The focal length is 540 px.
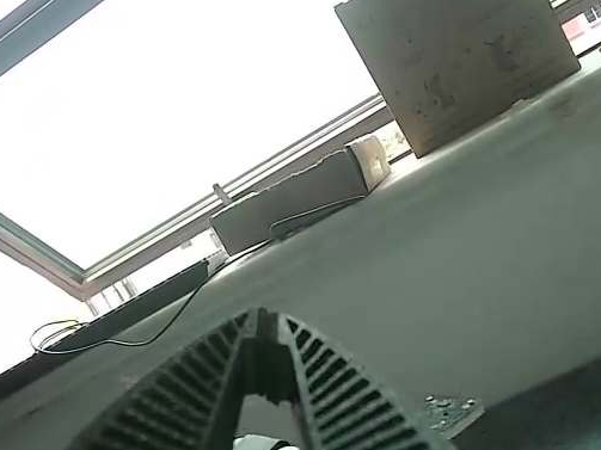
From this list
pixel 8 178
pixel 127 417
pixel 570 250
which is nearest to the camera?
pixel 127 417

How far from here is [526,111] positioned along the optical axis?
0.45 metres

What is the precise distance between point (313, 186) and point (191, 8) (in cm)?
30.7

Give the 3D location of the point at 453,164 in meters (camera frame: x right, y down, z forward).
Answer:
(0.132, -0.052, 0.462)

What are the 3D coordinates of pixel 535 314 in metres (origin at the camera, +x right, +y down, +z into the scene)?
(0.235, 0.090, 0.539)

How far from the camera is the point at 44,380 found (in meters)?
0.56

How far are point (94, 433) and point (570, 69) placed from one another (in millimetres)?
491

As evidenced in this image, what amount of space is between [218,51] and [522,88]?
37.3cm

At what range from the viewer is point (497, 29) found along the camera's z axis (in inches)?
18.23

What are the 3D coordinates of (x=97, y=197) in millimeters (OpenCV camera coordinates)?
(-290, -39, 773)

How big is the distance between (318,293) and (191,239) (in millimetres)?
312

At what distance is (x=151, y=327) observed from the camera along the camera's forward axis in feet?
1.73

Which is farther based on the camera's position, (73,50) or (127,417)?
(73,50)

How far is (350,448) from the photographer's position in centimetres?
8.5

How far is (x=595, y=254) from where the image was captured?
51.4cm

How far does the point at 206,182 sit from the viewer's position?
0.78m

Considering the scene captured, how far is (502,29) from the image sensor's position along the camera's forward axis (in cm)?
46.2

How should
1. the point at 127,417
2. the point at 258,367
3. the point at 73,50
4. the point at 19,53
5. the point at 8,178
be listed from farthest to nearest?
the point at 8,178
the point at 73,50
the point at 19,53
the point at 258,367
the point at 127,417

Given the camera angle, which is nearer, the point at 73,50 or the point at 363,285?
the point at 363,285

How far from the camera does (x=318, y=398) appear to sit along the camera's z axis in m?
0.10

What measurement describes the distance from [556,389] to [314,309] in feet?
0.84

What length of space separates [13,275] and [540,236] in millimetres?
701
